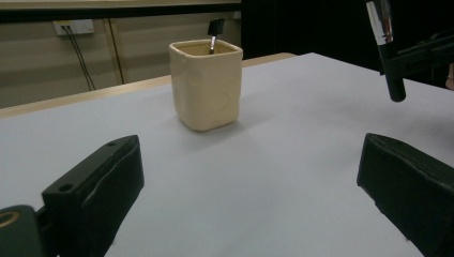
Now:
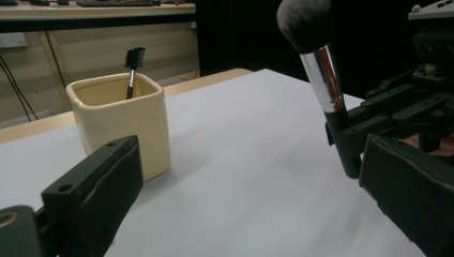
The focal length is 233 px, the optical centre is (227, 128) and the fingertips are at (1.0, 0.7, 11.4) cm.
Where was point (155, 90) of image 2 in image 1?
[235, 50]
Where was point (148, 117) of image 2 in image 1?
[230, 70]
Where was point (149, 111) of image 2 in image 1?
[231, 65]
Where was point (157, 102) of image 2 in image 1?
[237, 59]
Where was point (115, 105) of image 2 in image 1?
[211, 56]
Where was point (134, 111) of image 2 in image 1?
[222, 63]
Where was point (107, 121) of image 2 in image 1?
[205, 68]
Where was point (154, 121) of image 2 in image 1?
[234, 74]
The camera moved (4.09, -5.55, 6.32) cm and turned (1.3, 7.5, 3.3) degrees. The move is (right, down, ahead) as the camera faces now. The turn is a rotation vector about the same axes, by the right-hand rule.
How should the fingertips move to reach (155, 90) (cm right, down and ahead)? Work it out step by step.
Match in image 1: (235, 50)
Lens distortion: small
With the camera's turn undone = (235, 50) rotated by (-1.3, -7.5, -3.3) degrees = (200, 56)
Shift in x = 200 - 155 = 45 px
Pixels from centre = 200 - 227 = -27 px
Depth = (focal length · move right - pixels from centre · move ahead) / shift = (233 · 4.09 - (-27) · 6.32) / 45 = (952.97 - (-170.64)) / 45 = 1123.61 / 45 = 25.0 cm
Right of the camera = (x - centre x) · depth / focal length = (155 - 227) · 25.0 / 233 = -7.7 cm
Down from the camera = (y - centre y) · depth / focal length = (90 - 128) · 25.0 / 233 = -4.1 cm
Offset = (right, down, depth) - fingertips = (-7.7, -4.1, 25.0) - (1.0, 0.7, 11.4) = (-8.7, -4.8, 13.6) cm
Between the fingers? no
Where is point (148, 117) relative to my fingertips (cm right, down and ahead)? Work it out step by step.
Match in image 1: (230, 70)
Lens distortion: small
With the camera's turn undone = (230, 70) rotated by (-1.3, -7.5, -3.3) degrees = (196, 76)
Shift in x = 196 - 148 = 48 px
Pixels from centre = 196 - 227 = -31 px
Depth = (focal length · move right - pixels from centre · move ahead) / shift = (233 · 4.09 - (-31) · 6.32) / 48 = (952.97 - (-195.92)) / 48 = 1148.89 / 48 = 23.9 cm
Right of the camera = (x - centre x) · depth / focal length = (148 - 227) · 23.9 / 233 = -8.1 cm
Down from the camera = (y - centre y) · depth / focal length = (117 - 128) · 23.9 / 233 = -1.1 cm
Offset = (right, down, depth) - fingertips = (-8.1, -1.1, 23.9) - (1.0, 0.7, 11.4) = (-9.1, -1.8, 12.5) cm
Between the fingers? no
